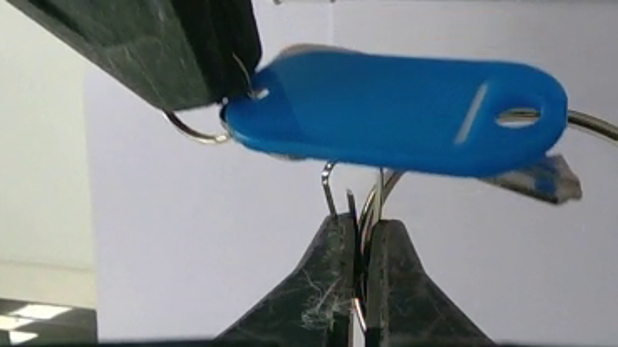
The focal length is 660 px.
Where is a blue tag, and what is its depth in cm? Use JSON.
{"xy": [397, 113], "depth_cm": 8.9}
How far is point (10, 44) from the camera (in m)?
0.972
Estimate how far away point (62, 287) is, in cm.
103.6
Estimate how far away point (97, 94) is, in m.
0.873
